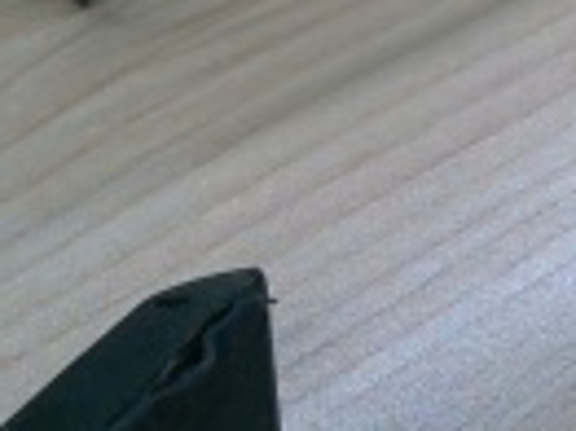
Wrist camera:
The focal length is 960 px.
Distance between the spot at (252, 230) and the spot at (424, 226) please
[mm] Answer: About 23 millimetres apart.
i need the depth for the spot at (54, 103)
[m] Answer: Looks like 0.149 metres.
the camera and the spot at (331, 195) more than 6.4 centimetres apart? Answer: Yes.
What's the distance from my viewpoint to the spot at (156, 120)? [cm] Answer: Maybe 14.5 centimetres.
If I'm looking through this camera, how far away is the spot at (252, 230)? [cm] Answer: It's 13.2 centimetres away.
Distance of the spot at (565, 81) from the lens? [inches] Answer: It's roughly 5.5 inches from the lens.
